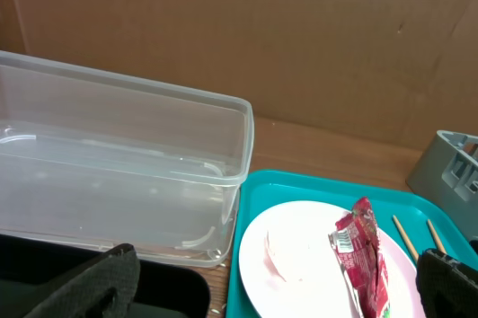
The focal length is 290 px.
**Which horizontal direction in the frame leads the chopstick at pixel x=433, y=232 to the plate at pixel x=311, y=296?**
left

**in the picture, is the plate at pixel x=311, y=296 down or up relative to the chopstick at pixel x=433, y=232?**
down

**Toward the chopstick at pixel x=433, y=232: does the plate at pixel x=311, y=296 go closer to the camera or farther from the camera?**
farther

